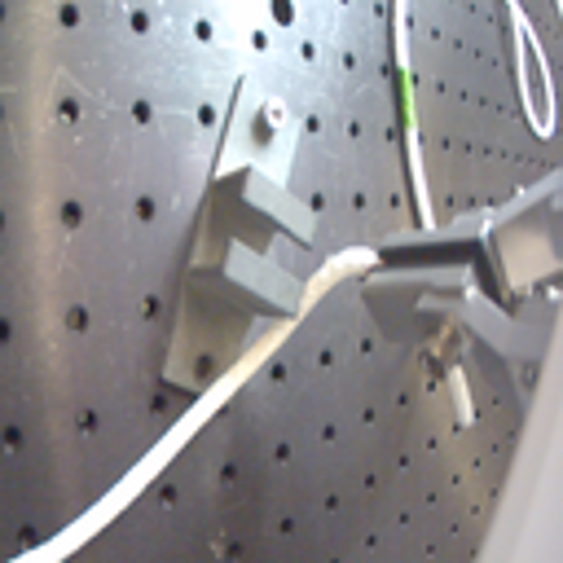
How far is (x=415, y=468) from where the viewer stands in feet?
0.737

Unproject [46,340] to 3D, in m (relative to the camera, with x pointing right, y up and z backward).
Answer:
(-0.070, -0.012, -0.122)

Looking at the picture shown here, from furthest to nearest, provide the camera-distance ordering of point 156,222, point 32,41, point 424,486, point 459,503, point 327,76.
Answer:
point 459,503
point 424,486
point 327,76
point 156,222
point 32,41

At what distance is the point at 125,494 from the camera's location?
0.433ft

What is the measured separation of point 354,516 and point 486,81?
0.216 metres

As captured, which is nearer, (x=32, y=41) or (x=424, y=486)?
(x=32, y=41)

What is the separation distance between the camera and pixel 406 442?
0.721ft

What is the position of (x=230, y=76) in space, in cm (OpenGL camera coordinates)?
(-2.0, 5.6, -15.9)

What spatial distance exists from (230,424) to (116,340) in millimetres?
47

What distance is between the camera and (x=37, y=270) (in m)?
0.121

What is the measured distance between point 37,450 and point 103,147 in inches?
2.82

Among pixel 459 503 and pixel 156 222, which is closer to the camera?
pixel 156 222

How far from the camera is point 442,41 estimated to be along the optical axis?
0.786 feet

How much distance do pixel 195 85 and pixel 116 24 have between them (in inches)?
1.25

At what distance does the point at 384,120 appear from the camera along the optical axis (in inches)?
8.18

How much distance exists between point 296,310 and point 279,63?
0.076 meters

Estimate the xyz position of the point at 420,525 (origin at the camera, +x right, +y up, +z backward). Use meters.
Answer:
(0.072, -0.097, -0.229)

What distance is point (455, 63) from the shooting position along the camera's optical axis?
24.7 cm

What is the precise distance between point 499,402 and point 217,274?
0.749 feet

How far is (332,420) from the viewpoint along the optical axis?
18.9cm

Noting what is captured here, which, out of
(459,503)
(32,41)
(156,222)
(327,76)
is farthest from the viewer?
(459,503)

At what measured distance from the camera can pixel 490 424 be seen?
0.273 meters

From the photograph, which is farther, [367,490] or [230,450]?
[367,490]
